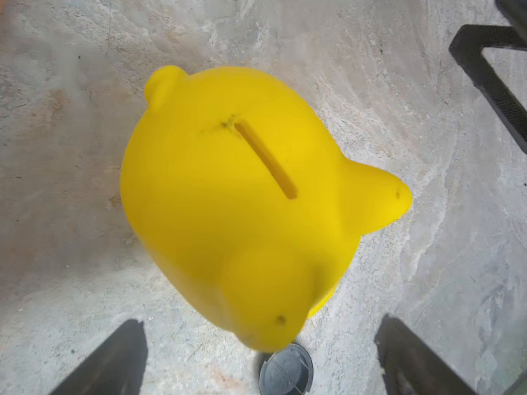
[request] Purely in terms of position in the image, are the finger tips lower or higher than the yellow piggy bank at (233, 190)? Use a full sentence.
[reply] The finger tips are lower in the image.
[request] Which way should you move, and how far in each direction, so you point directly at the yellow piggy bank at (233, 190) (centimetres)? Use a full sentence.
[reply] The horizontal and vertical correction to target the yellow piggy bank is 1.1 cm left and 2.8 cm up.
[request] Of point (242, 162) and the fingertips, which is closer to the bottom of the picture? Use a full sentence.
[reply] The fingertips are nearer the bottom of the picture than point (242, 162).
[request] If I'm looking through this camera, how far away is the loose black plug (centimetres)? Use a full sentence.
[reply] The loose black plug is at a depth of 19.3 cm.
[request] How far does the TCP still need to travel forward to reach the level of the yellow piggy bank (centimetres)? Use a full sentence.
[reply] Projected onto the approach axis, the distance from the fingertips to the yellow piggy bank comes to 3.0 cm.
